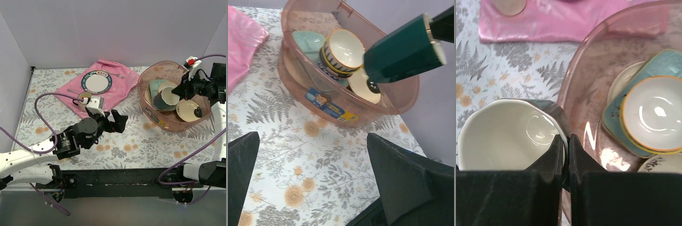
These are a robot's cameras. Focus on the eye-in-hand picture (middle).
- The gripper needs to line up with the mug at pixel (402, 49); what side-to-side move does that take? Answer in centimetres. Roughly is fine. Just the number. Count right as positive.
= 13
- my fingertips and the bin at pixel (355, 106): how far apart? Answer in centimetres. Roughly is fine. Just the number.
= 28
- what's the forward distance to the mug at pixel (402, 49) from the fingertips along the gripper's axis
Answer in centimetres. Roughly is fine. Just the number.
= 17
